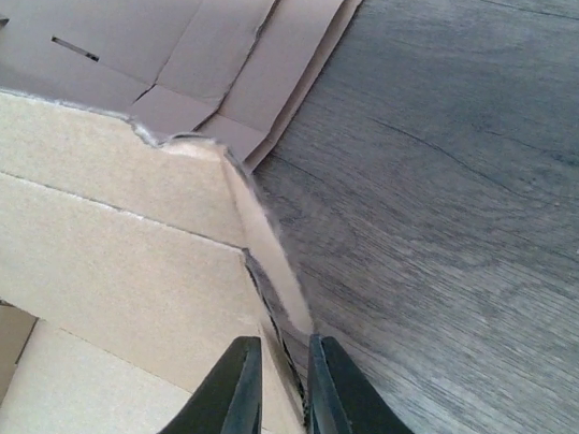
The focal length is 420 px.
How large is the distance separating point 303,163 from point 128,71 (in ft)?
0.501

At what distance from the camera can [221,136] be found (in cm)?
25.1

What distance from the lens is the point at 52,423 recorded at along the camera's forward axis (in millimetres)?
245

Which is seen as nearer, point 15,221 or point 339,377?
point 339,377

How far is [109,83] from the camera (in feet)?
0.974

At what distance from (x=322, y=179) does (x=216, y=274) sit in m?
0.144

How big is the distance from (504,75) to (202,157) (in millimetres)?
206

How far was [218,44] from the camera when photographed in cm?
27.4

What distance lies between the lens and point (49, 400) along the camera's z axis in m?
0.249

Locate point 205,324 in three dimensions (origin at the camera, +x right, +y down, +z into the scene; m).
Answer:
(-0.026, 0.034, 0.132)

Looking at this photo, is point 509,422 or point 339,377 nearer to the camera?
point 339,377

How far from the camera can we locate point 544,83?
0.215 m

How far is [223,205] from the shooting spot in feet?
0.273

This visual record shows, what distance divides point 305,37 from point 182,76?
3.42 inches

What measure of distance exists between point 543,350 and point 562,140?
0.101 metres

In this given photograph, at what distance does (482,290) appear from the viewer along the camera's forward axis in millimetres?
201

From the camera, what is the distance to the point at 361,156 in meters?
0.235

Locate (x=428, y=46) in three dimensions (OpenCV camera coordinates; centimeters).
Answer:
(7.9, -9.7, 23.9)

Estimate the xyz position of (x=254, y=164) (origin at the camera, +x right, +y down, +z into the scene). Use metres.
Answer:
(-0.021, -0.030, 0.244)

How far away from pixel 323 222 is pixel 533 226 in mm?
102

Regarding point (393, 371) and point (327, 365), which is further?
point (393, 371)

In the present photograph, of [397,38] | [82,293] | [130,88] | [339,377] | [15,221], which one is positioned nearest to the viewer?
[339,377]

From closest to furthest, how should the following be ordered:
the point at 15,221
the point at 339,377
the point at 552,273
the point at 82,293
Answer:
1. the point at 339,377
2. the point at 15,221
3. the point at 82,293
4. the point at 552,273
